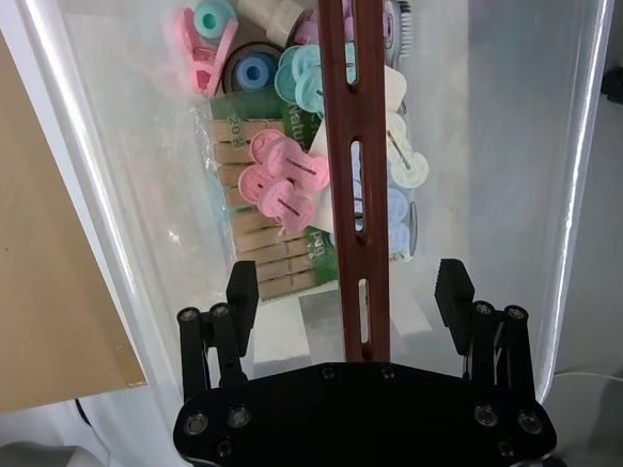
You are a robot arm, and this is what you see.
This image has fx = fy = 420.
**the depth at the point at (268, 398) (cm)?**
Roughly 11.6 cm.

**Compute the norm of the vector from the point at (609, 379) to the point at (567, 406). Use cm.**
approx 14.5 cm

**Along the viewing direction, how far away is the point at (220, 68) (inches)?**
The depth is 10.6 in.

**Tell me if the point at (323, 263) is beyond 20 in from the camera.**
No.

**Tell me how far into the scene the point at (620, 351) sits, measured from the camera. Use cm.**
Looks like 118.7 cm.

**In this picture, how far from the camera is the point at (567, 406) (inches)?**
49.5 in from the camera.

